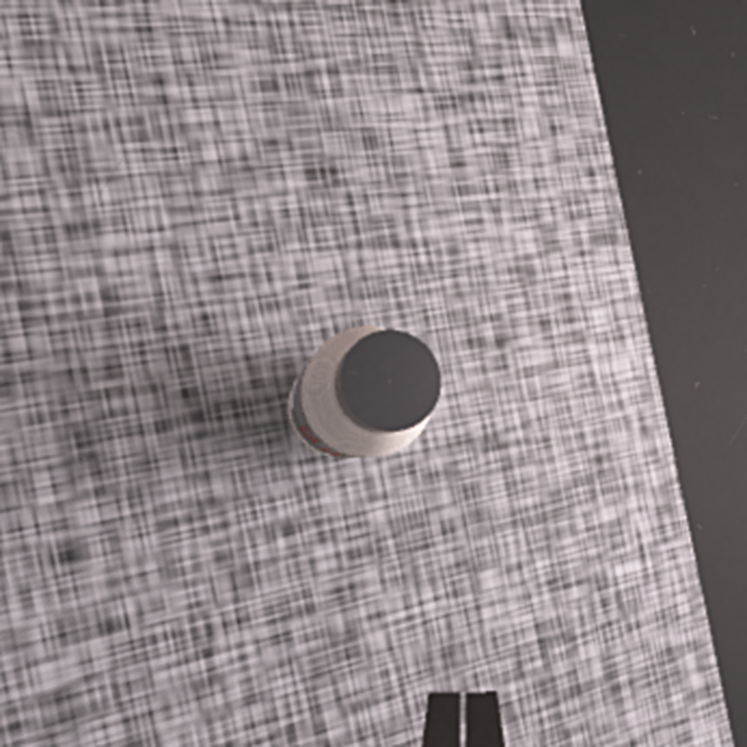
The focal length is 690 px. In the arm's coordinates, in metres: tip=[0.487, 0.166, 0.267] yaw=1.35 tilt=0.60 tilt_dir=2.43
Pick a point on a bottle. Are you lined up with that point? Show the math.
Bottle: at (368, 389)
Spot straight below the gripper: (327, 565)
Error right in the image ≈ -0.001 m
Error up in the image ≈ 0.067 m
Image right, in the arm's axes = (cos(yaw), sin(yaw)) = (cos(1.35), sin(1.35)) = (0.219, 0.976)
Image up, in the arm's axes = (-sin(yaw), cos(yaw)) = (-0.976, 0.219)
Move = error right × image right + error up × image up = -0.001 × (0.219, 0.976) + 0.067 × (-0.976, 0.219) = (-0.066, 0.014) m
Target = tip + move = (0.487, 0.166) + (-0.066, 0.014) = (0.421, 0.180) m
Length of the move = √((-0.066)² + 0.014²) = 0.067 m
Lined up (within 0.02 m)? 0.067 ≥ 0.02, so no
